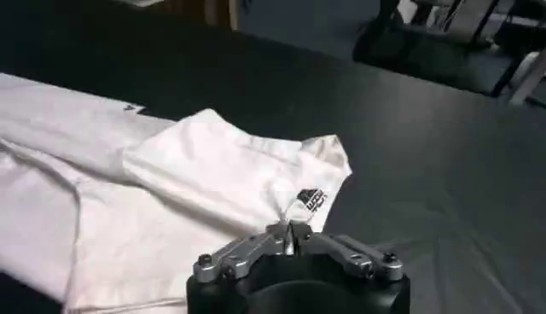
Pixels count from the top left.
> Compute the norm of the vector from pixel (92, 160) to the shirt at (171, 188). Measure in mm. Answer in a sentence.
Pixel (92, 160) and the shirt at (171, 188) sit about 100 mm from each other.
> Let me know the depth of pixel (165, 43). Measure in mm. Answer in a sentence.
The camera sees pixel (165, 43) at a depth of 532 mm.
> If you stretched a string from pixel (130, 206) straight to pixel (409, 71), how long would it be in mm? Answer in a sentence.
The distance of pixel (130, 206) from pixel (409, 71) is about 1456 mm.
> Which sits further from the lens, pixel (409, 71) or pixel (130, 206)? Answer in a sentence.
In this photo, of pixel (130, 206) and pixel (409, 71), the more distant one is pixel (409, 71).
